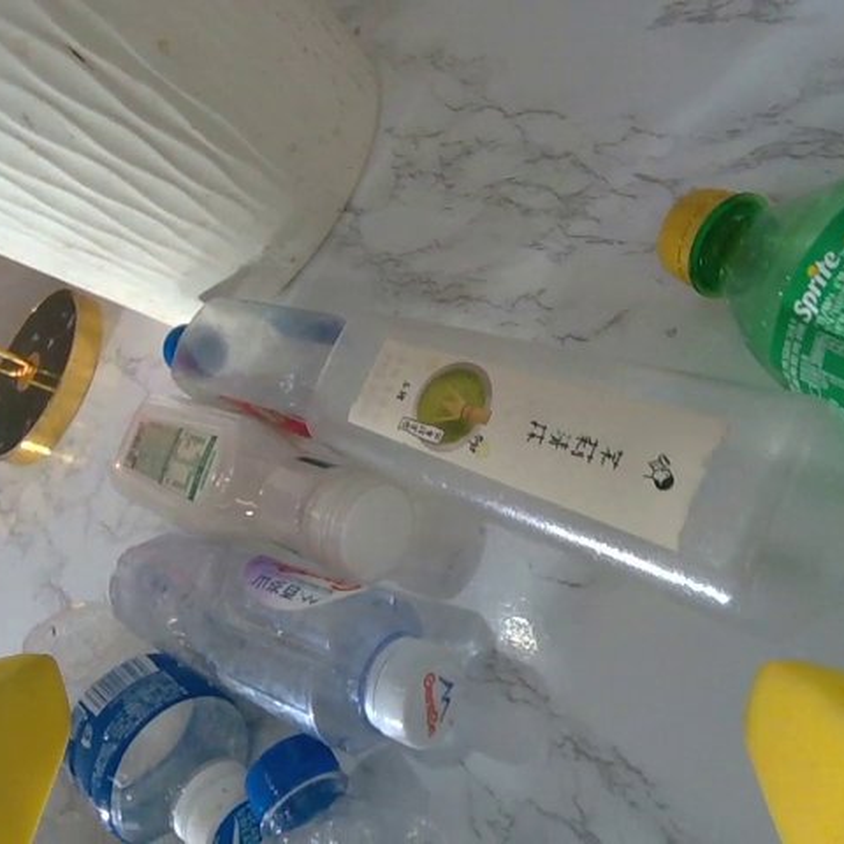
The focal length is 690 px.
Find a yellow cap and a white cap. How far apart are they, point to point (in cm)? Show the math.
Yellow cap: at (693, 210), depth ≈ 21.1 cm
White cap: at (415, 677), depth ≈ 21.4 cm
Offset across the image ≈ 16.8 cm
Depth offset = 21.4 − 21.1 = 0.3 cm
Total distance = √(offset across the image² + depth offset²) = √(16.8² + 0.3²) = 16.8 cm
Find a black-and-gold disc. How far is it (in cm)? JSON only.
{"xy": [29, 412], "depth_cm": 54.4}
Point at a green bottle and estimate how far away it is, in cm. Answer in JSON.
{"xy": [843, 280], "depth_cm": 15.5}
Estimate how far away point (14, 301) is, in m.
0.657
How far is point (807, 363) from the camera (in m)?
0.166
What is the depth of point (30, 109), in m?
0.284
